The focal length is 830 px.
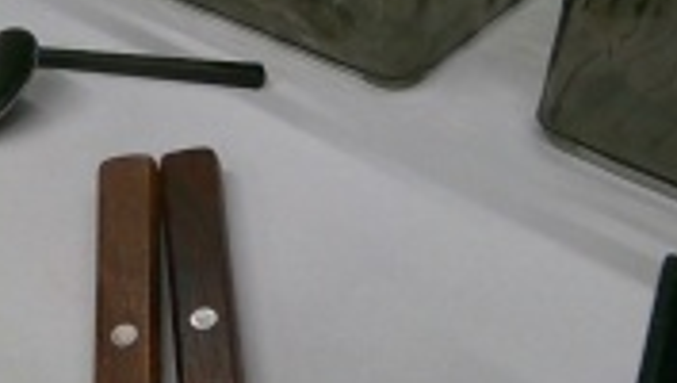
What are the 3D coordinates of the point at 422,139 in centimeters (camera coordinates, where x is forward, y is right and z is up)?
(24.1, 2.2, 1.4)

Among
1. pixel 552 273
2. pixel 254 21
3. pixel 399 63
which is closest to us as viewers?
pixel 552 273

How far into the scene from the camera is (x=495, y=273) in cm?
20.4

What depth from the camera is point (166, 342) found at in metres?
0.18

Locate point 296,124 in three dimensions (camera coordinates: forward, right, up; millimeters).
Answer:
(246, -13, 19)

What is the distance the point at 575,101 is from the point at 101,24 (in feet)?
0.53

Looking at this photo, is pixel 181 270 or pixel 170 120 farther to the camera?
pixel 170 120

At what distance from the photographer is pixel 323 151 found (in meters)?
0.24

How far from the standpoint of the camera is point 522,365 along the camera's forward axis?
18.5cm

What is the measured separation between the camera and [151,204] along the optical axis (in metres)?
0.20

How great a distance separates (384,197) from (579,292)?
2.04 inches

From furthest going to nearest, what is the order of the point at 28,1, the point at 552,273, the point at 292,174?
the point at 28,1 > the point at 292,174 > the point at 552,273

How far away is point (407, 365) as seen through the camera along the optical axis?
0.605ft

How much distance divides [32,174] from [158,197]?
0.05 metres

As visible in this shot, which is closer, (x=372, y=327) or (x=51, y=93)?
(x=372, y=327)

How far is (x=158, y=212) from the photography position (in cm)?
20.6

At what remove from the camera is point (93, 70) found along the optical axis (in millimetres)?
269

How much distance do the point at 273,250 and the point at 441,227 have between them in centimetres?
4.2

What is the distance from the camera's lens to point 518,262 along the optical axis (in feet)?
0.68

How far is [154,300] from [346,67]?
11.3 centimetres

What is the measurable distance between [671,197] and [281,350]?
10.5 cm

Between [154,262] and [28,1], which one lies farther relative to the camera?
[28,1]

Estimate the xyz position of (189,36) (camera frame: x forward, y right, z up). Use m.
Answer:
(0.284, -0.051, 0.053)
